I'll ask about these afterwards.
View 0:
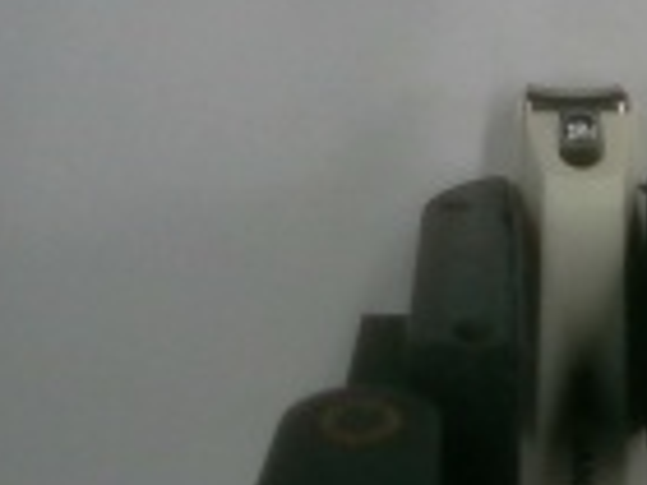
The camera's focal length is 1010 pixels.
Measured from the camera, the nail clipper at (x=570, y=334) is 8.7 cm away.
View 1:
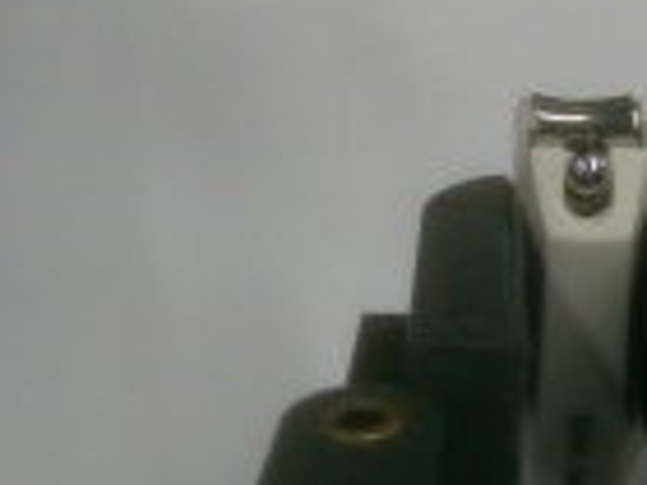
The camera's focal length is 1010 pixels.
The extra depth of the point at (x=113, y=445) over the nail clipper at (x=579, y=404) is 12.3 cm.
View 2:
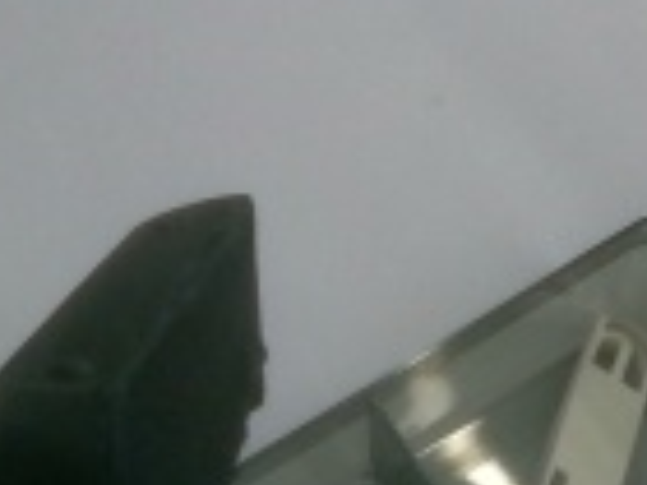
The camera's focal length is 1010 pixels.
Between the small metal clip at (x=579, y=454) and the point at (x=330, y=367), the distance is 6.0 cm.
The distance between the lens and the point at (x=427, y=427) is 18.3 cm.
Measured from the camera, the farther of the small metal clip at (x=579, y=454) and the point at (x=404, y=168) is the point at (x=404, y=168).
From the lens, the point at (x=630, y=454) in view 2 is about 19.5 cm away.
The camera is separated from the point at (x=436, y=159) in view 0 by 11.0 cm.
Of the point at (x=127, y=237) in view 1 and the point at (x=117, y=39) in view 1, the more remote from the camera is the point at (x=117, y=39) in view 1.
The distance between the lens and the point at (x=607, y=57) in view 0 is 10.8 cm.
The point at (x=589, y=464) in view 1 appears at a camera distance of 8.8 cm.
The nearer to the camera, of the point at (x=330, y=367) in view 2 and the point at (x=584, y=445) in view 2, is the point at (x=584, y=445) in view 2.
